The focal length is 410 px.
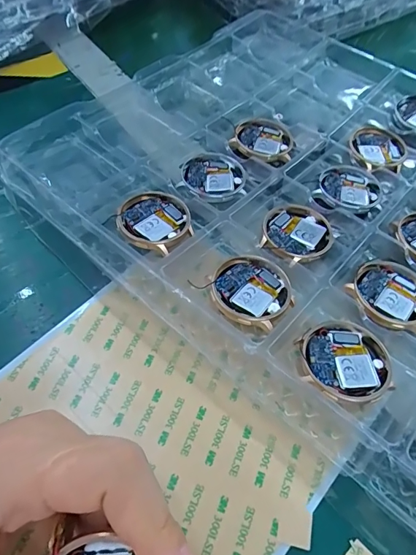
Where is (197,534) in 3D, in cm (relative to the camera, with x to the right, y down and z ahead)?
(-0.5, 11.8, 18.9)

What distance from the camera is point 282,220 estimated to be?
0.874 feet

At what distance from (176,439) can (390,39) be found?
0.555 m

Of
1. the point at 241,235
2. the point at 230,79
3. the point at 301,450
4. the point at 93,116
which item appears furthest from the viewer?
the point at 230,79

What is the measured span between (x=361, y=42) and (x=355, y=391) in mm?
464

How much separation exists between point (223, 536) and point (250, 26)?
0.419m

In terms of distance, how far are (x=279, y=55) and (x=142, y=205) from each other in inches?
10.67

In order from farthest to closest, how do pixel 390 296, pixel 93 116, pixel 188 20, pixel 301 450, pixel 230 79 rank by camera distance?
pixel 188 20
pixel 230 79
pixel 93 116
pixel 390 296
pixel 301 450

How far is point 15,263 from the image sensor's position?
27.4 centimetres

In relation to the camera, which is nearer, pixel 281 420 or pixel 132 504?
pixel 132 504

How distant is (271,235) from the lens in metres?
0.259

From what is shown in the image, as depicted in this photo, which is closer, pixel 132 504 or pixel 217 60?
pixel 132 504

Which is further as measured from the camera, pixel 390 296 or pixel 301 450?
pixel 390 296

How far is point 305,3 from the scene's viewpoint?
42.5 centimetres

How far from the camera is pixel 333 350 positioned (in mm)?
212

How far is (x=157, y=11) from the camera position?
528 mm

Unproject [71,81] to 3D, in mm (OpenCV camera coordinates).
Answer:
(-131, -189, 397)

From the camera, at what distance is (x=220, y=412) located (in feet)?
0.725

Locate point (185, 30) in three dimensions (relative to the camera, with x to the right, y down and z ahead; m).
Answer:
(-0.032, -0.344, 0.572)

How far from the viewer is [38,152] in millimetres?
298

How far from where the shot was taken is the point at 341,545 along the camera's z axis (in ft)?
0.618

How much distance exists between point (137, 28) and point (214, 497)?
53.8 cm

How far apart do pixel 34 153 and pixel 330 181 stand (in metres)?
0.213
